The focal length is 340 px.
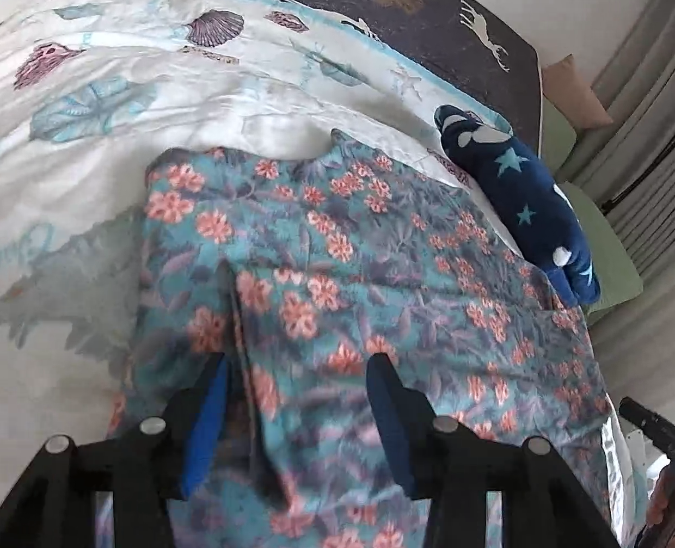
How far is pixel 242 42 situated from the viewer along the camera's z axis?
47.7 centimetres

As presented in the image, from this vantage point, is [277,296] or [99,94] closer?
[277,296]

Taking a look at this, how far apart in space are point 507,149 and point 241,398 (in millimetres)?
477

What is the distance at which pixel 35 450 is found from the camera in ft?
0.22

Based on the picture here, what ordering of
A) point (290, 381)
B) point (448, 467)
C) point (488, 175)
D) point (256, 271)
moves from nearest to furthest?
point (448, 467)
point (290, 381)
point (256, 271)
point (488, 175)

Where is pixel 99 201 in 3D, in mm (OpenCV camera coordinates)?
(-123, -39, 141)

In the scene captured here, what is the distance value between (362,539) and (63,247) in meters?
0.18

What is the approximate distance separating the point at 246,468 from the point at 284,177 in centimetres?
18.2

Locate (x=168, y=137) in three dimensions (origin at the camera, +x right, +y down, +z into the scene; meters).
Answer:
(-0.110, -0.092, 0.189)

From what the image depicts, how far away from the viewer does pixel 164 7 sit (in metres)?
0.42

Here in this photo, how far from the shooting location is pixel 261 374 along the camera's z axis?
0.12 m

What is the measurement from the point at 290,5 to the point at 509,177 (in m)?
0.59

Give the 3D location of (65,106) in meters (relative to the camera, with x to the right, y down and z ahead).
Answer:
(-0.212, -0.138, 0.177)

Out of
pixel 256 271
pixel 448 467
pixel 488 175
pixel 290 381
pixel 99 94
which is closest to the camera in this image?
pixel 448 467

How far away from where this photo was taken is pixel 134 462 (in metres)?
0.06

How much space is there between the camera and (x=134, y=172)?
0.16 meters

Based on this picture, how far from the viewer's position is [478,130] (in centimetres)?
47.3

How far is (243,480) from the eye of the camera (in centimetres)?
9.7

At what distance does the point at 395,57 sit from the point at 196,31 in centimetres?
46.9

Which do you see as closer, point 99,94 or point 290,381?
point 290,381

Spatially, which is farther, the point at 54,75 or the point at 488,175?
the point at 488,175

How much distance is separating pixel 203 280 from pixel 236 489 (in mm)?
83

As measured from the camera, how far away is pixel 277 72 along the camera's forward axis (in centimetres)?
50.4
